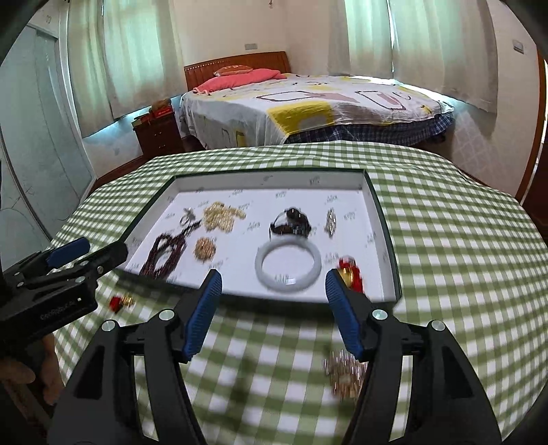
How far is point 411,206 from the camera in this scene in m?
0.268

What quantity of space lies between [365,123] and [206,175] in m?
0.630

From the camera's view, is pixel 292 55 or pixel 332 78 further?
pixel 292 55

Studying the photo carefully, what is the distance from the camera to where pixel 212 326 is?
17.7 centimetres

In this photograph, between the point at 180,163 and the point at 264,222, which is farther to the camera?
the point at 180,163

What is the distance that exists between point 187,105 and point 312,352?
2.082m

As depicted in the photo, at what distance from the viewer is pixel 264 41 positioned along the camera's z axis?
2012 millimetres

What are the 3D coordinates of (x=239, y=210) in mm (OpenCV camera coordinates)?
(-50, -15, 303)

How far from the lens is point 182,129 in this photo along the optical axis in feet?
7.139

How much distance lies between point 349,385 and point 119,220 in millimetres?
439

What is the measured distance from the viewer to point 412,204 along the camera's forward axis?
27.2 cm

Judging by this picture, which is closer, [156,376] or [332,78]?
[156,376]

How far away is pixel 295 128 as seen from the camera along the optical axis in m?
0.573

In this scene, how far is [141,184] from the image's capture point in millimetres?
442

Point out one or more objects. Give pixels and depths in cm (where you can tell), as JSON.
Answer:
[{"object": "green-checked tablecloth", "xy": [445, 260], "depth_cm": 18.9}, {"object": "cord", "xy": [291, 223]}]

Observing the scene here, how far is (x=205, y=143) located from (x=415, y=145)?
54.28 inches

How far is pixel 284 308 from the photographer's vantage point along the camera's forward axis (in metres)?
0.166

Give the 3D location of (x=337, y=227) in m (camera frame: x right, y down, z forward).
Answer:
(0.078, 0.008, 0.255)
